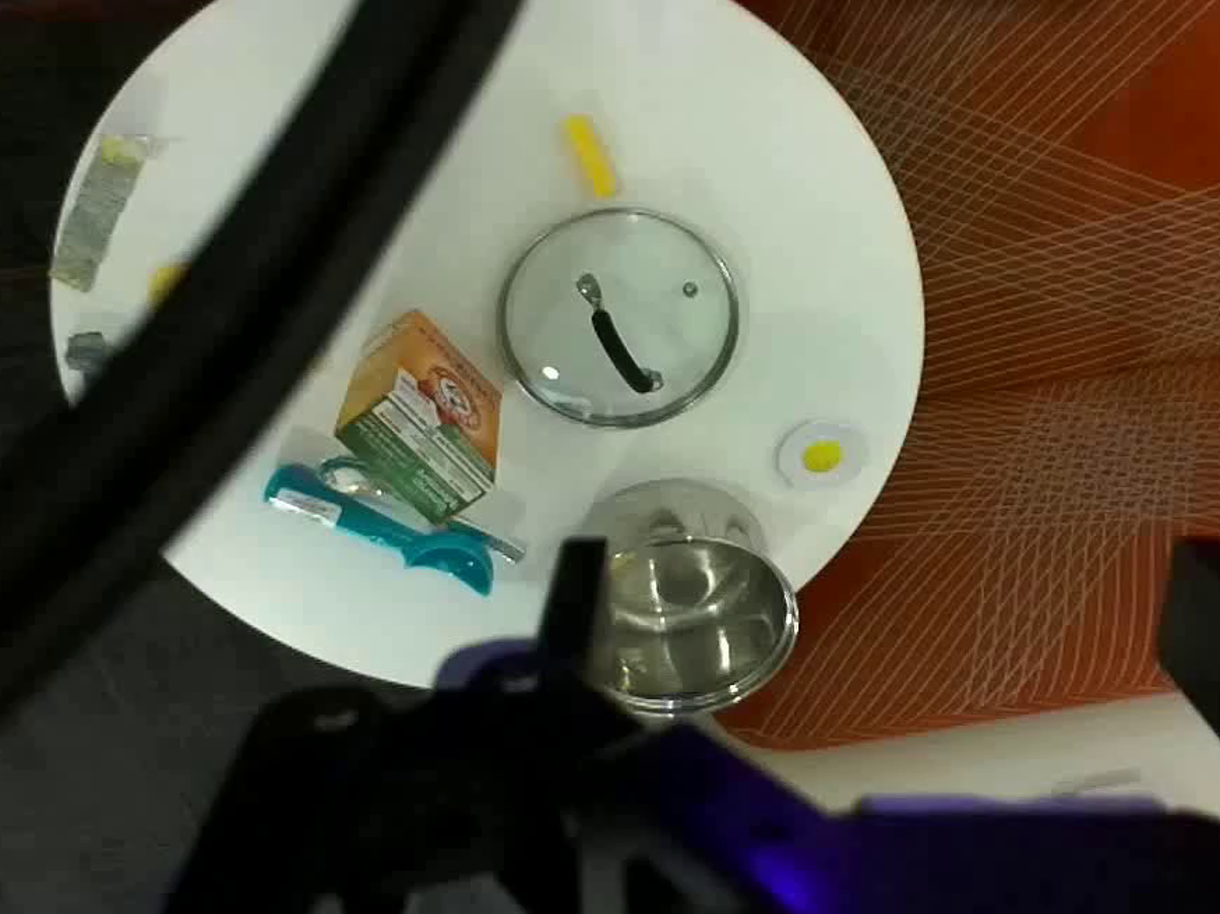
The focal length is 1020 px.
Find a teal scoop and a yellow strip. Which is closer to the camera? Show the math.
Teal scoop: at (370, 522), depth ≈ 76.1 cm
Yellow strip: at (589, 155), depth ≈ 65.0 cm
Compare the depths: 65.0 < 76.1
Answer: yellow strip
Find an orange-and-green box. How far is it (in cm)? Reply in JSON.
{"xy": [426, 410], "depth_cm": 62.0}
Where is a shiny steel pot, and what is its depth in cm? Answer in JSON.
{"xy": [705, 627], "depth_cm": 80.9}
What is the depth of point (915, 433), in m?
1.060
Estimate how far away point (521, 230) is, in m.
0.679
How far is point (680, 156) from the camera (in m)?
0.665
